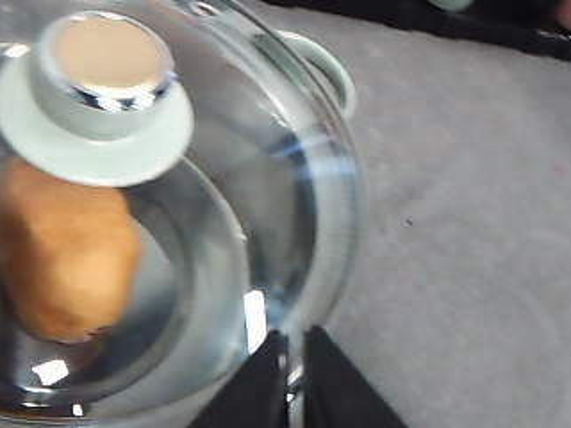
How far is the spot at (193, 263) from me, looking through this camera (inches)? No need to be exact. 17
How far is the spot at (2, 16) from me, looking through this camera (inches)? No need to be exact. 15
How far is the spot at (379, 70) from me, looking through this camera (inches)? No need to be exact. 25
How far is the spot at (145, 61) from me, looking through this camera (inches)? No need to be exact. 11
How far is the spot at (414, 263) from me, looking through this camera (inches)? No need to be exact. 21
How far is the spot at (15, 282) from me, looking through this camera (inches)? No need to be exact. 14
